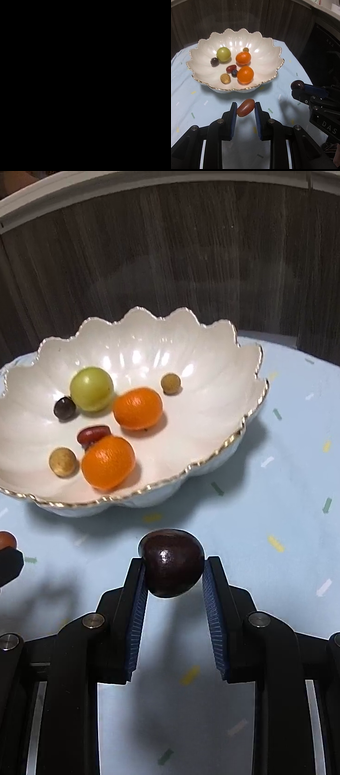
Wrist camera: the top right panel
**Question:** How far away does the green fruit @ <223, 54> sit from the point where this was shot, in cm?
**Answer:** I'd say 25.6 centimeters.

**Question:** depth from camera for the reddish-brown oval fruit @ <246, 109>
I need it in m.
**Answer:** The reddish-brown oval fruit @ <246, 109> sits about 0.113 meters away.

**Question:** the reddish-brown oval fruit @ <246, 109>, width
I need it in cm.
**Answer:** Around 1.8 centimeters across.

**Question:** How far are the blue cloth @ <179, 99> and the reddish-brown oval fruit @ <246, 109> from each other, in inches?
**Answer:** I get 8.3 inches.

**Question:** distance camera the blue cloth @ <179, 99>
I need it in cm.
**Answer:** Around 20.0 centimeters.

